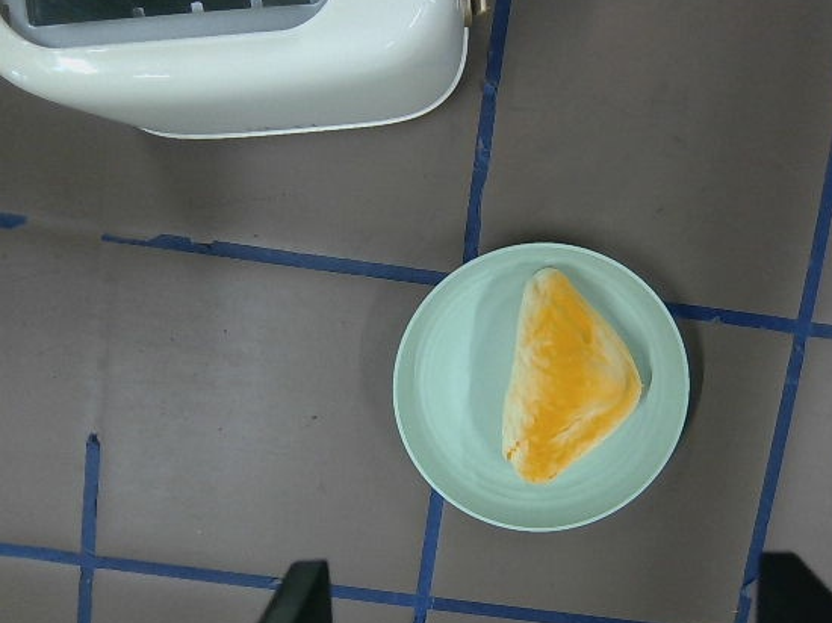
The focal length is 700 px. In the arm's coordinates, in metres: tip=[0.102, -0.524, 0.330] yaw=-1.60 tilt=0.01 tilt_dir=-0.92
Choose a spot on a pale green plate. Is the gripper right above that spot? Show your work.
Pale green plate: at (451, 374)
Where the gripper would land: (503, 360)
Gap right in the image ≈ -0.036 m
Gap up in the image ≈ -0.009 m
Image right, in the arm's axes = (cos(yaw), sin(yaw)) = (cos(-1.60), sin(-1.60)) = (-0.029, -1.000)
Image up, in the arm's axes = (-sin(yaw), cos(yaw)) = (1.000, -0.029)
Move = gap right * image right + gap up * image up = -0.036 * (-0.029, -1.000) + (-0.009) * (1.000, -0.029) = (-0.008, 0.036) m
New position = tip + move = (0.102, -0.524) + (-0.008, 0.036) = (0.094, -0.488) m
Distance to move = sqrt((-0.008)^2 + 0.036^2) = 0.037 m
Lined up (within 0.02 m)? 0.037 >= 0.02, so no
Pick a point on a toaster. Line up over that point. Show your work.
Toaster: at (186, 46)
Where the gripper would land: (503, 360)
Gap right in the image ≈ -0.139 m
Gap up in the image ≈ 0.166 m
Image right, in the arm's axes = (cos(yaw), sin(yaw)) = (cos(-1.60), sin(-1.60)) = (-0.029, -1.000)
Image up, in the arm's axes = (-sin(yaw), cos(yaw)) = (1.000, -0.029)
Move = gap right * image right + gap up * image up = -0.139 * (-0.029, -1.000) + 0.166 * (1.000, -0.029) = (0.170, 0.134) m
New position = tip + move = (0.102, -0.524) + (0.170, 0.134) = (0.272, -0.390) m
Distance to move = sqrt(0.170^2 + 0.134^2) = 0.216 m
Lined up already (within 0.02 m)? 0.216 >= 0.02, so no
